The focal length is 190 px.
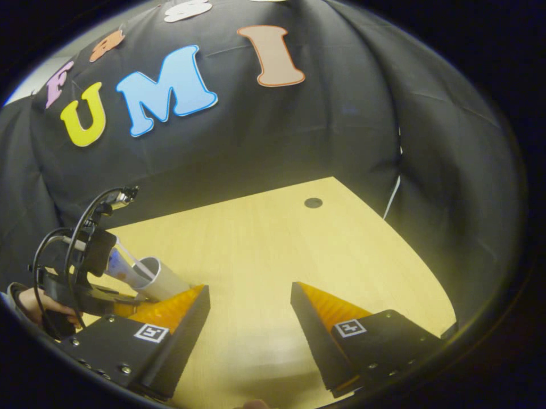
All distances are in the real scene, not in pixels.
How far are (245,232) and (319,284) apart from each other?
9.76 inches

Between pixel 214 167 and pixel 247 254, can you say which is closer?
pixel 247 254

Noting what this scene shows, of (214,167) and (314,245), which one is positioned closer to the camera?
(314,245)

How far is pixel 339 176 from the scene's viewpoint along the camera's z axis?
24.37 inches

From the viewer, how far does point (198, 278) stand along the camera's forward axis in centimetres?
33.7

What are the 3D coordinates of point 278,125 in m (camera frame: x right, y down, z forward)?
(0.026, -0.275, 0.519)

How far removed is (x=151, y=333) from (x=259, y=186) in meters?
0.60

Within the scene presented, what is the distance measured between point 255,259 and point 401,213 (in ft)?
1.79

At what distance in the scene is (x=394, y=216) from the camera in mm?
590

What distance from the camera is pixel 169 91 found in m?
0.41

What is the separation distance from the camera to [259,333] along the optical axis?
216 mm

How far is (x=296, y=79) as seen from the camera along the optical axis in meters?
0.43

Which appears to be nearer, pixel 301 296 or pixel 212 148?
pixel 301 296

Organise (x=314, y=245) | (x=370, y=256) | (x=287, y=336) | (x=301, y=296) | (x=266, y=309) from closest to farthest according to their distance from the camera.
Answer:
(x=301, y=296) → (x=287, y=336) → (x=266, y=309) → (x=370, y=256) → (x=314, y=245)

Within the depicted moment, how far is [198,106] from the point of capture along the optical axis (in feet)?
1.48

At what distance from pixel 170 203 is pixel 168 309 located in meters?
0.65

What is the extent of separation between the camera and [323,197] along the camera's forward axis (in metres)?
0.55

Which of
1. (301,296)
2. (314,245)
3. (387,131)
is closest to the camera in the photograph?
(301,296)

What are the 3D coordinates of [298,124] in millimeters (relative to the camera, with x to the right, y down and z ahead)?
(87, -282, 522)

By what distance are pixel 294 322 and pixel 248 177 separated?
0.51 m

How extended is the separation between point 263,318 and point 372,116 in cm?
67.1

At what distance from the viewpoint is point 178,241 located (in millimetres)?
470

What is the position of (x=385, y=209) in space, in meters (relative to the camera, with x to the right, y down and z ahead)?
(0.466, 0.020, 0.653)
